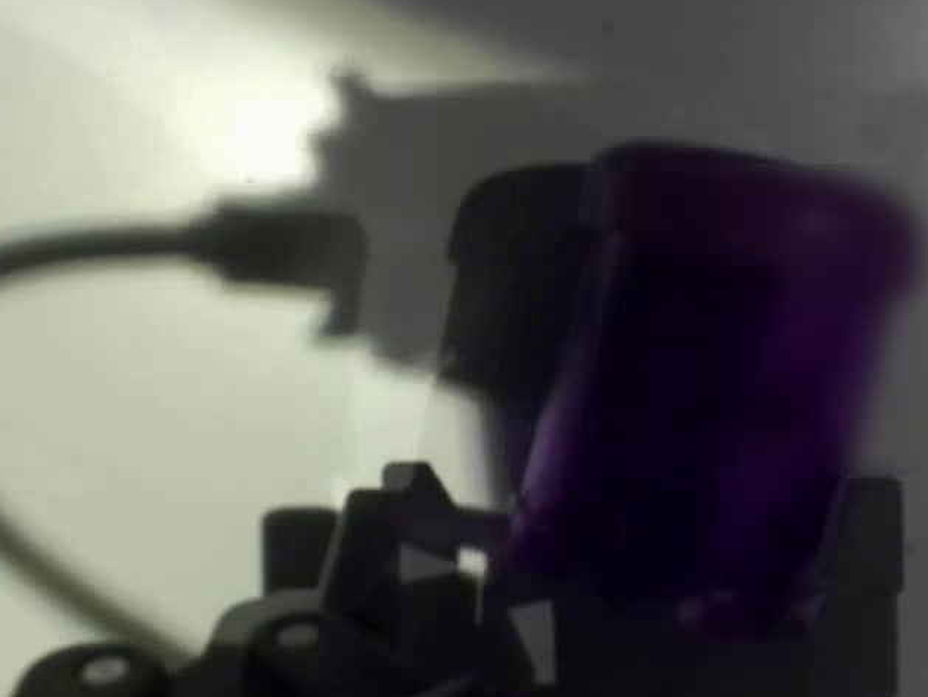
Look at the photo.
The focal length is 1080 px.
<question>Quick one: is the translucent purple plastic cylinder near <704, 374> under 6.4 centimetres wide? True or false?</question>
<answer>true</answer>
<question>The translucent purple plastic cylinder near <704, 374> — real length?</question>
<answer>about 5.8 centimetres</answer>
